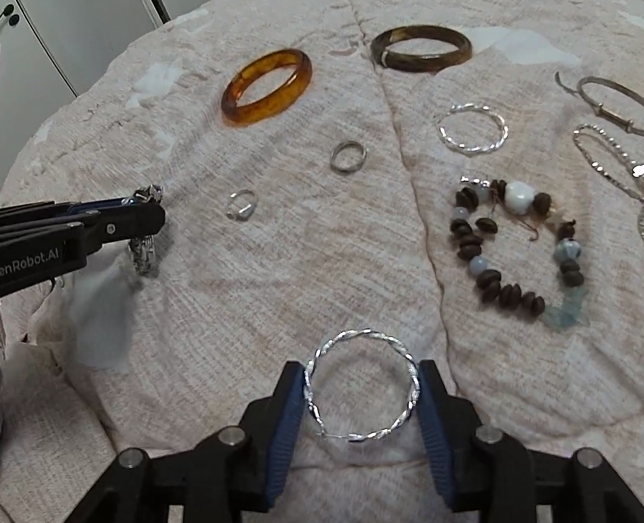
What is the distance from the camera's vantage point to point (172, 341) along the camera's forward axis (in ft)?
0.510

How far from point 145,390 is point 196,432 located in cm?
3.7

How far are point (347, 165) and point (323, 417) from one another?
4.93 inches

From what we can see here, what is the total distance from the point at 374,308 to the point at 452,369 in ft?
0.131

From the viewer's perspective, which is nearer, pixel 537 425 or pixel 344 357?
pixel 537 425

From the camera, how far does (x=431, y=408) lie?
0.283 feet

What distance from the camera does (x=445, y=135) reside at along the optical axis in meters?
0.167

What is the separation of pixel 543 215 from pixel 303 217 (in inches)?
4.51

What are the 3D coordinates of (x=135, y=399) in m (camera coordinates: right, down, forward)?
(-0.094, 0.066, 0.144)

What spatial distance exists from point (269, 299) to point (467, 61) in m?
0.201

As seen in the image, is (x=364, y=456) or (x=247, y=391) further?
(x=247, y=391)

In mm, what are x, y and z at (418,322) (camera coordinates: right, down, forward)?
(37, 24, 130)

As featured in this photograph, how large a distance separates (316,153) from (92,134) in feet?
1.032

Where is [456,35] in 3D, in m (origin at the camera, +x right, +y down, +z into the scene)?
(0.098, -0.178, 0.213)

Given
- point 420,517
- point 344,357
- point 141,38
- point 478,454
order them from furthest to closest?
point 141,38 → point 344,357 → point 420,517 → point 478,454

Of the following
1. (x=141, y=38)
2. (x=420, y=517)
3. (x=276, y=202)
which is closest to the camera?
(x=420, y=517)

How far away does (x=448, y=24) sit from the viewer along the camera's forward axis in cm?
23.5

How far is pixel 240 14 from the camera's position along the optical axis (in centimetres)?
37.2

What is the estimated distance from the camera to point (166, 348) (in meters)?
0.154

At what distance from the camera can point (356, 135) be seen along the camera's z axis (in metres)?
0.187

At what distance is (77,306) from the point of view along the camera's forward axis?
18.3 cm

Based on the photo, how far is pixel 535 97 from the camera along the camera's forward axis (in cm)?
16.2
